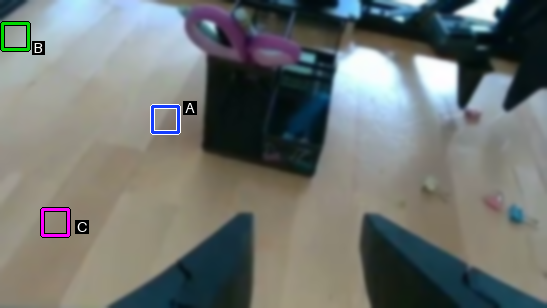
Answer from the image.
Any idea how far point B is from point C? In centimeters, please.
27.5
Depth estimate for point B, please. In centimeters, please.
45.1
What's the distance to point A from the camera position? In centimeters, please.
39.1
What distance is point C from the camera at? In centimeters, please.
29.5
